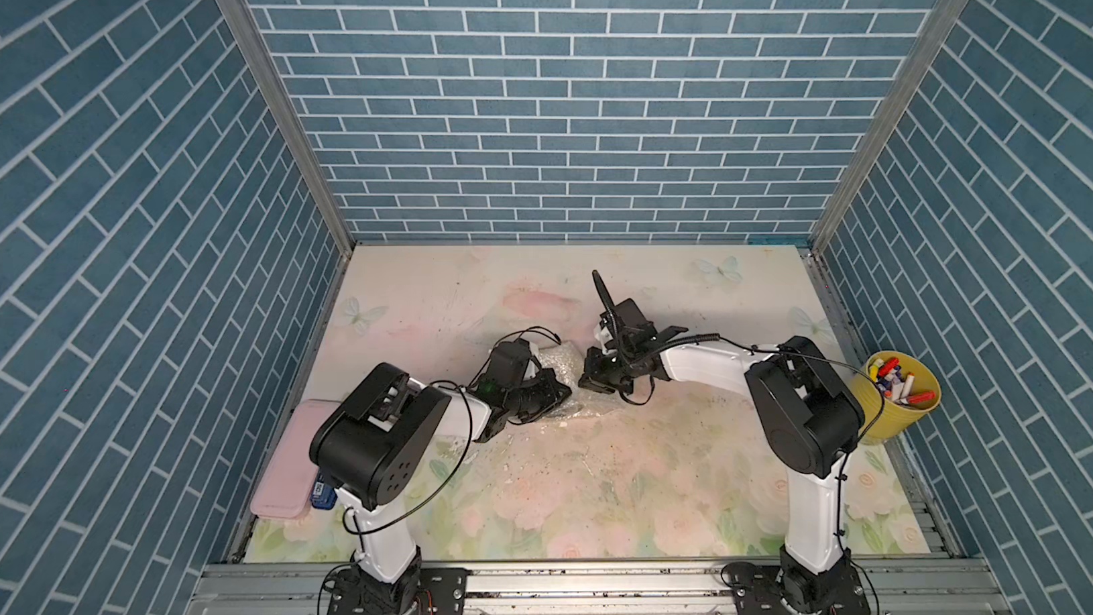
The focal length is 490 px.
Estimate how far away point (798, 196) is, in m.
1.17
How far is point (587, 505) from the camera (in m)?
0.84
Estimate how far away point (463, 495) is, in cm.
85.1
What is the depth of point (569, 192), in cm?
114.9
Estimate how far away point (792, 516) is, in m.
0.63
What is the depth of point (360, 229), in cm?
124.2
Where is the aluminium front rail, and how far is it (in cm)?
(225, 594), 76.1 cm
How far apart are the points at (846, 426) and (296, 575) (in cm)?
83.1
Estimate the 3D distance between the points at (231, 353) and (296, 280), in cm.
24.7
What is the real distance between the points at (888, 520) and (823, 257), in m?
0.66
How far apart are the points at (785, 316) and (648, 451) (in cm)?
46.4
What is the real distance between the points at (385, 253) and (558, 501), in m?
0.73
